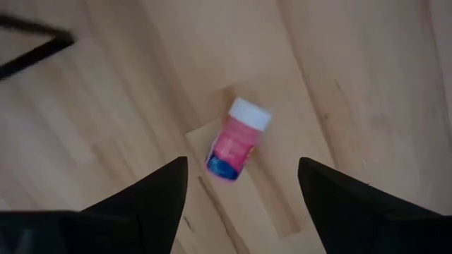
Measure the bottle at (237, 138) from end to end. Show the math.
Actual span ~ 7.5 cm
Opposite edges: (217, 176), (255, 105)
Span in pixels = sqrt((255 - 217)**2 + (176 - 105)**2) = 81 px
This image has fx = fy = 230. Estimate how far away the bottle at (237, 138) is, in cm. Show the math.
Distance = focal length * actual span / span in pixels = 230 * 7.5 / 81 = 21.3 cm
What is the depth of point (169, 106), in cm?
23.3
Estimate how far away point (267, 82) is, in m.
0.233
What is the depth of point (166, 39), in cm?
21.6
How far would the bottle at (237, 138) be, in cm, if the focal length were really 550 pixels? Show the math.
Distance = focal length * actual span / span in pixels = 550 * 7.5 / 81 = 50.9 cm
